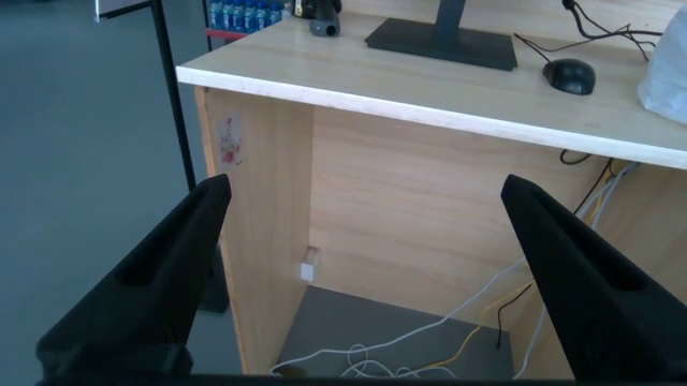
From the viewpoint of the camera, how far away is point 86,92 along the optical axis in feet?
7.268

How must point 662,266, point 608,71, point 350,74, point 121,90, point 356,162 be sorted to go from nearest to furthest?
point 350,74 → point 608,71 → point 662,266 → point 356,162 → point 121,90

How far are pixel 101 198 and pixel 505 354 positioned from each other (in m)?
1.804

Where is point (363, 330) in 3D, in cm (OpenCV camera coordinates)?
(8.9, 42.6, 113.2)

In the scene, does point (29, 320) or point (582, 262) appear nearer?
point (582, 262)

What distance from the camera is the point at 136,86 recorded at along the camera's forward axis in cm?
226.6

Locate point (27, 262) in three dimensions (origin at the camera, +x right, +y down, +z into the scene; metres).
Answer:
(-1.225, 0.246, 1.391)

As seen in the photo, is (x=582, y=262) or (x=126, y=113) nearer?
(x=582, y=262)

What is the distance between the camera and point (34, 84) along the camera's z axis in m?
2.278

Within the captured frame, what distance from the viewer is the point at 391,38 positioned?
54.3cm

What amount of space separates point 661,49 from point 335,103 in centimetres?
41.2

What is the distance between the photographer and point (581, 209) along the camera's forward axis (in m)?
0.835

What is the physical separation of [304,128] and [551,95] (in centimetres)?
53.1

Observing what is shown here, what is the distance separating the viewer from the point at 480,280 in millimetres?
1055

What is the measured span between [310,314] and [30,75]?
261.2cm

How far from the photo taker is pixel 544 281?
0.101 meters

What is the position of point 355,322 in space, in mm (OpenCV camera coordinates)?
(66, 404, 1150)

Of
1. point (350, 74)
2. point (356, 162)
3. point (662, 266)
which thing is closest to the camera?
point (350, 74)

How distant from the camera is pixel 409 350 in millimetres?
1097

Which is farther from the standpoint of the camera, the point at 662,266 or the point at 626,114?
the point at 662,266

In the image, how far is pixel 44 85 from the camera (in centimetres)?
227.1

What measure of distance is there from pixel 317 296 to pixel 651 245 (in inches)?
35.50

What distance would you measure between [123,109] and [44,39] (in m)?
1.434
